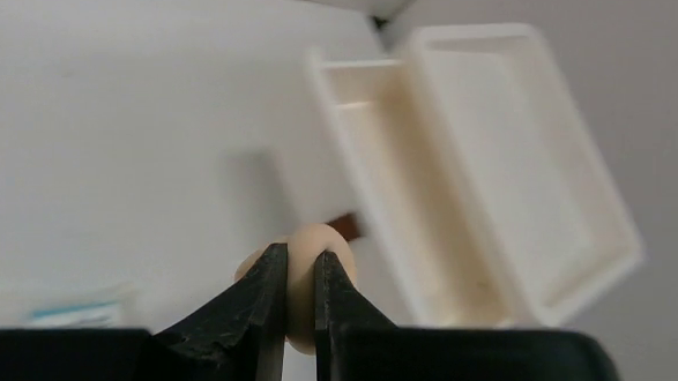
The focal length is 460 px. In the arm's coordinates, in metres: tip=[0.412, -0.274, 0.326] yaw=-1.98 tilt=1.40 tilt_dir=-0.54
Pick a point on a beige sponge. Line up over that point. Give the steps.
Beige sponge: at (303, 285)
Where the gripper would land: (89, 364)
Gap right in the picture ≈ -0.003 m
Gap up in the picture ≈ -0.011 m (as if seen from straight overhead; perspective puts the point's pixel above the landing spot)
Picture right, in the arm's axes = (cos(yaw), sin(yaw)) = (cos(-1.98), sin(-1.98)) = (-0.398, -0.917)
Picture up, in the arm's axes = (-sin(yaw), cos(yaw)) = (0.917, -0.398)
Move = gap right × picture right + gap up × picture up = -0.003 × (-0.398, -0.917) + (-0.011) × (0.917, -0.398) = (-0.009, 0.007) m
New position = tip + move = (0.412, -0.274) + (-0.009, 0.007) = (0.403, -0.267) m
Length of the move = √((-0.009)² + 0.007²) = 0.011 m
Already lined up (within 0.02 m)? 0.011 < 0.02, so yes
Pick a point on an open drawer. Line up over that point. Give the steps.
Open drawer: at (349, 148)
Where the gripper would land: (89, 364)
Gap right in the picture ≈ 0.096 m
Gap up in the picture ≈ 0.130 m
Picture right, in the arm's axes = (cos(yaw), sin(yaw)) = (cos(-1.98), sin(-1.98)) = (-0.398, -0.917)
Picture up, in the arm's axes = (-sin(yaw), cos(yaw)) = (0.917, -0.398)
Move = gap right × picture right + gap up × picture up = 0.096 × (-0.398, -0.917) + 0.130 × (0.917, -0.398) = (0.081, -0.140) m
New position = tip + move = (0.412, -0.274) + (0.081, -0.140) = (0.493, -0.414) m
Length of the move = √(0.081² + (-0.140)²) = 0.162 m
Already lined up (within 0.02 m)? 0.162 ≥ 0.02, so no
